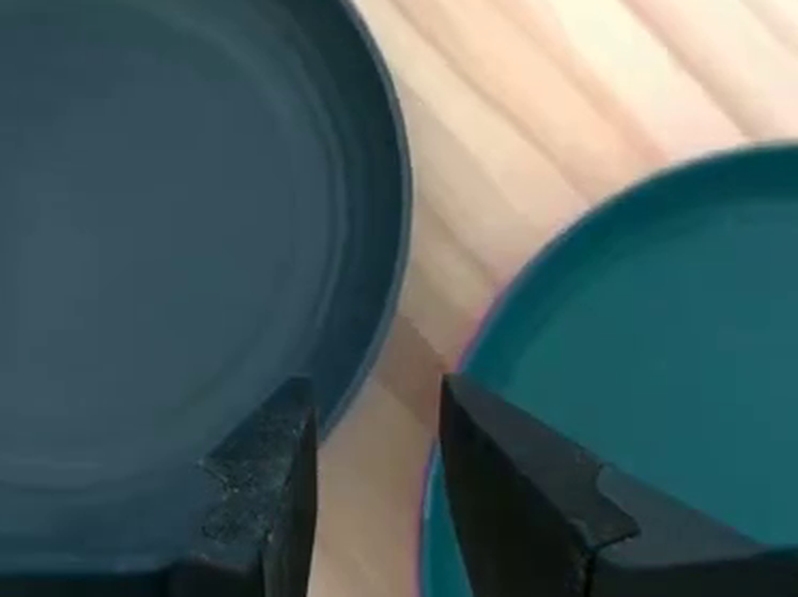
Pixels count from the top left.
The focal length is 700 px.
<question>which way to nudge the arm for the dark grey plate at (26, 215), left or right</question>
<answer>left</answer>
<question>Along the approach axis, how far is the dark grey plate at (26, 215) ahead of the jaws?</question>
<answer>9.5 cm</answer>
